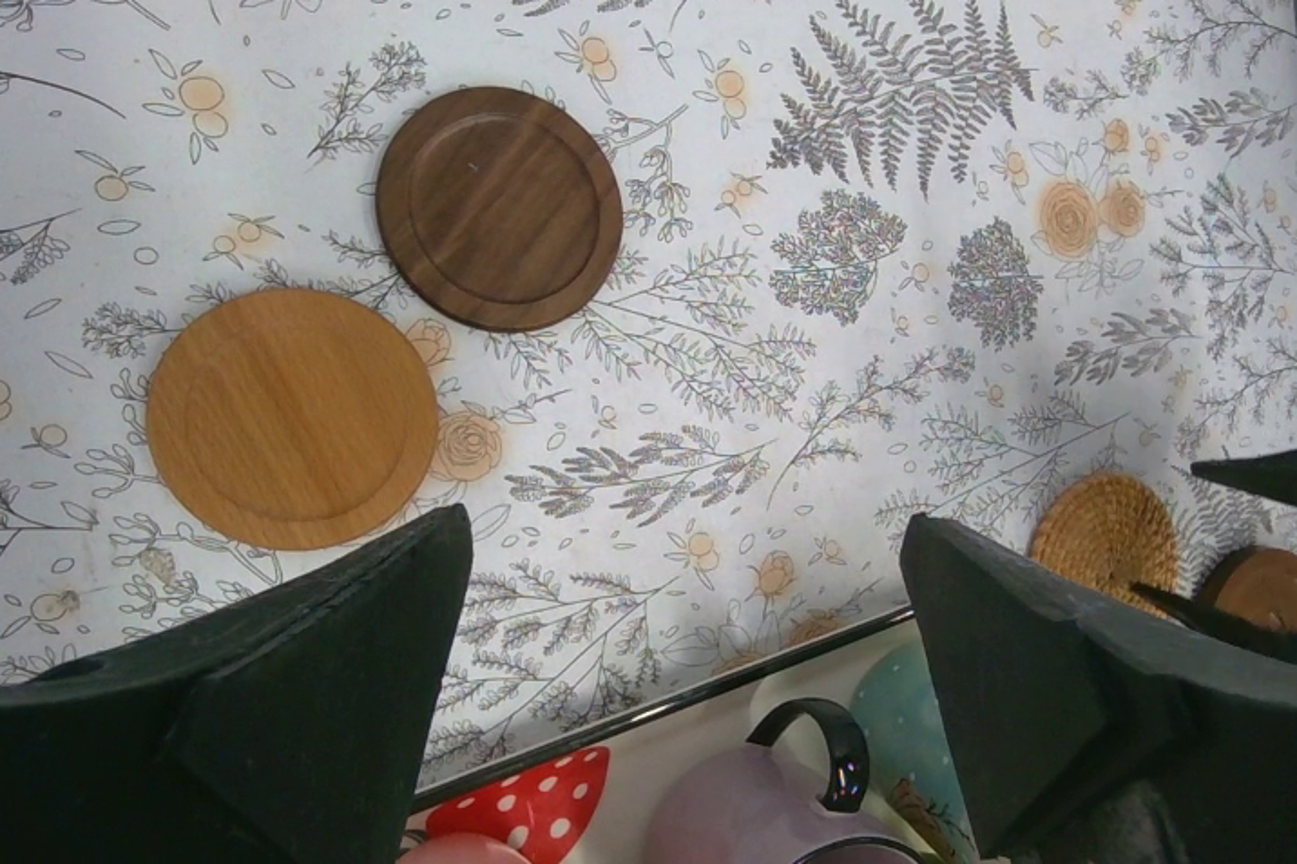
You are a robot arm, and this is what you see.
> For my lab report, what is the width of the brown wooden coaster near [497, 183]? Answer in a sentence.
The real width of the brown wooden coaster near [497, 183] is roughly 0.089 m.
> distance camera the brown wooden coaster near [497, 183]
Answer in a sentence.
Judging by eye, the brown wooden coaster near [497, 183] is 0.287 m from the camera.
> Along the viewing direction, how far away is the woven coaster near [1105, 538]? Answer in a sentence.
The estimated depth of the woven coaster near [1105, 538] from the camera is 0.415 m.
